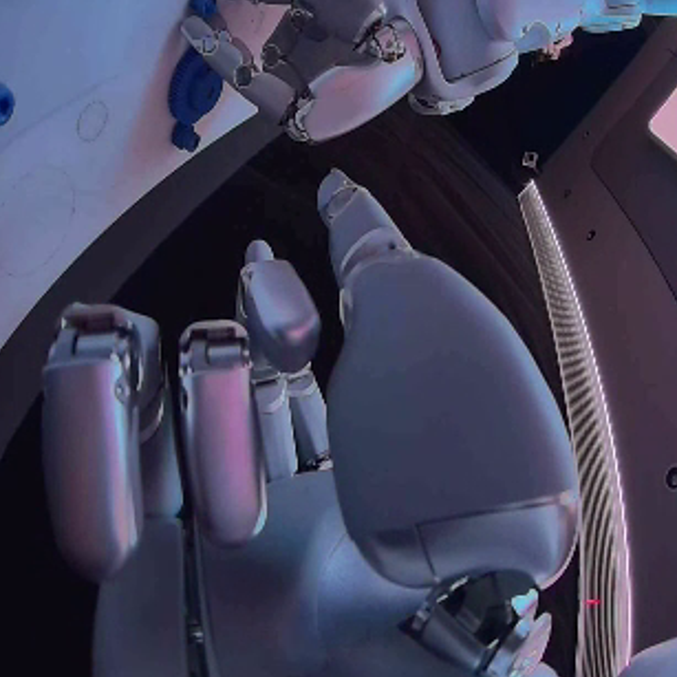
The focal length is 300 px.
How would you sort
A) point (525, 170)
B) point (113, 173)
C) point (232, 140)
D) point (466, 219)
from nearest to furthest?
1. point (113, 173)
2. point (232, 140)
3. point (466, 219)
4. point (525, 170)

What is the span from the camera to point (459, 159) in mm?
1933

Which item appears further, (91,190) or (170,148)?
(170,148)

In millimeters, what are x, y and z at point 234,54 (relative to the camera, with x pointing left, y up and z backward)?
(66, 138, -142)

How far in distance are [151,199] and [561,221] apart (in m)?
2.89

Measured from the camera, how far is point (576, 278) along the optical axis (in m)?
1.82

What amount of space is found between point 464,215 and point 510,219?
0.95 metres

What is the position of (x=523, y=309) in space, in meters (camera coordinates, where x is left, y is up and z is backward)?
(-1.141, 0.117, -1.625)

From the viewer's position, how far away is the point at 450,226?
1.42 meters

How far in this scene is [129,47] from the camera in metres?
0.12

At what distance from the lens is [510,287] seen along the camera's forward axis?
1613mm

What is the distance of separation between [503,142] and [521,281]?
1.40 meters

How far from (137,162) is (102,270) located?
9.3 cm

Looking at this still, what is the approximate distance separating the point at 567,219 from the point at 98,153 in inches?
114.64

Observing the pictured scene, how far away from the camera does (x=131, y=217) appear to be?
0.23m

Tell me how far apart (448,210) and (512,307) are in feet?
1.93

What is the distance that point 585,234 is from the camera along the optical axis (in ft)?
5.97

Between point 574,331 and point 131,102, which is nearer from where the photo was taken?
point 131,102

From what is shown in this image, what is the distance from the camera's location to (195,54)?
17.0 cm

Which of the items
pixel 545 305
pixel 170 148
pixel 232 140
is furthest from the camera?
pixel 545 305

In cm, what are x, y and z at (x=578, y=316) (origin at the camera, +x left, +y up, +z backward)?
(-172.8, 7.8, -173.1)

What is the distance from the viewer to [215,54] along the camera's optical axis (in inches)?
5.69

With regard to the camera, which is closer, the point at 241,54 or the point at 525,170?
the point at 241,54
